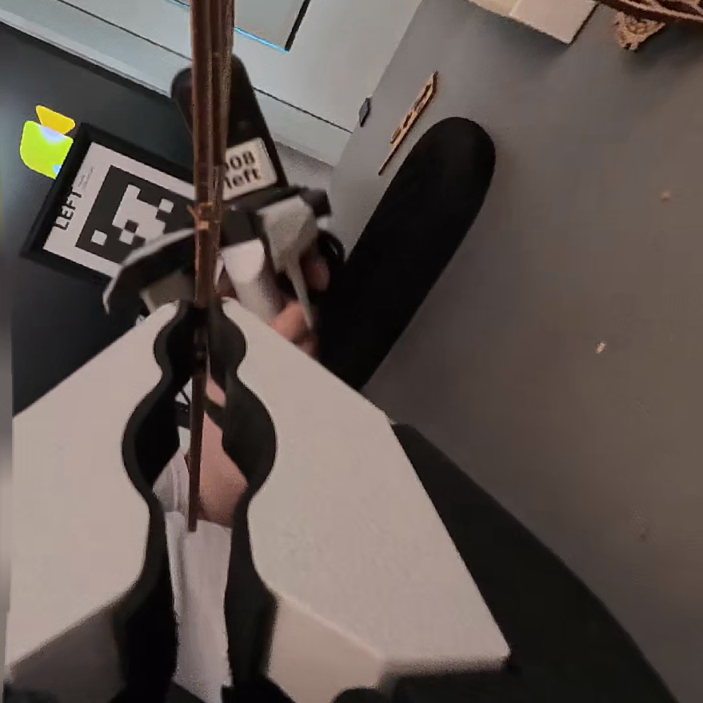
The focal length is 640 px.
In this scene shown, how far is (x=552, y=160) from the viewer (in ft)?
1.029

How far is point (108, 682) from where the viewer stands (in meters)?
0.067

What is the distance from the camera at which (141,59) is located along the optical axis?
2.643 metres

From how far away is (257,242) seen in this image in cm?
34.6

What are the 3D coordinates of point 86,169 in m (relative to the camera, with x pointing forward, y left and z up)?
(0.929, 0.416, 0.283)

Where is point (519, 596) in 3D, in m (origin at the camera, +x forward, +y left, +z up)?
(0.076, -0.017, -0.027)

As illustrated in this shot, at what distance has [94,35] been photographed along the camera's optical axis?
8.433ft

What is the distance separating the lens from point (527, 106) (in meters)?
0.360

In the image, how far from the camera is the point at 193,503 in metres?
0.229

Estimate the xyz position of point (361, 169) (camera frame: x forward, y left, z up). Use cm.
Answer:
(66.1, 0.1, 18.1)

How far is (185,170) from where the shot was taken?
3.280 ft

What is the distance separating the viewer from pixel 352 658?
6.6cm

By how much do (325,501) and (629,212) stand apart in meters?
0.202
